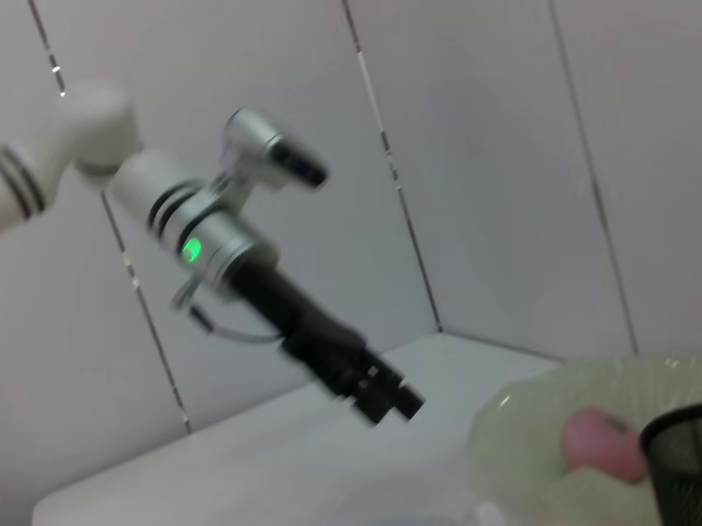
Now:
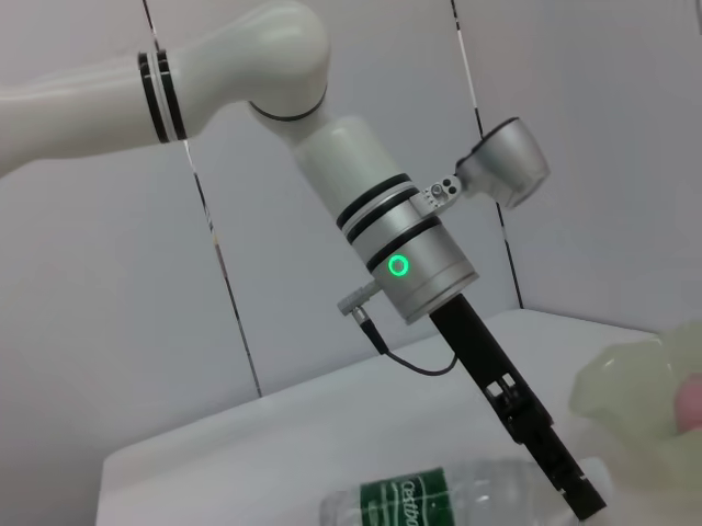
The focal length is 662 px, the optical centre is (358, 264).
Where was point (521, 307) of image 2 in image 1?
[440, 331]
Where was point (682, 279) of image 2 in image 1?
[575, 312]
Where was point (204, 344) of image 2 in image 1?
[130, 385]
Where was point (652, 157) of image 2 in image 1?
[543, 201]
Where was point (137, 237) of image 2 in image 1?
[56, 283]
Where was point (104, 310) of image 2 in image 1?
[25, 358]
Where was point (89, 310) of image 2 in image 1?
[9, 359]
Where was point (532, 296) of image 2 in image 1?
[449, 318]
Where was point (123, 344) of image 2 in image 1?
[46, 391]
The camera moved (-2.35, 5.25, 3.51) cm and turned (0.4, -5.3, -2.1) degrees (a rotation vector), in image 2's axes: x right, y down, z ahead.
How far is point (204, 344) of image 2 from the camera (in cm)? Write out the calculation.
Same point in image 1: (130, 385)
Lens distortion: small
Without the rotation = (130, 385) rotated by (-0.4, 5.3, 2.1) degrees = (192, 379)
Disparity in y = 379 − 344 = 35 px
Pixels from centre = 379 − 264 = 115 px
Depth = (focal length × move down − pixels from centre × move ahead) ÷ disparity = (662 × 5.25 − 115 × 3.51) ÷ 35 = (3475.5 − 403.65) ÷ 35 = 3071.85 ÷ 35 = 87.8 cm
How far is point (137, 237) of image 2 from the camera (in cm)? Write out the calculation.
Same point in image 1: (56, 283)
Lens distortion: small
Without the rotation = (56, 283) rotated by (-0.4, 5.3, 2.1) degrees = (127, 277)
Disparity in y = 277 − 237 = 40 px
Pixels from centre = 277 − 264 = 13 px
Depth = (focal length × move down − pixels from centre × move ahead) ÷ disparity = (662 × 5.25 − 13 × 3.51) ÷ 40 = (3475.5 − 45.63) ÷ 40 = 3429.87 ÷ 40 = 85.7 cm
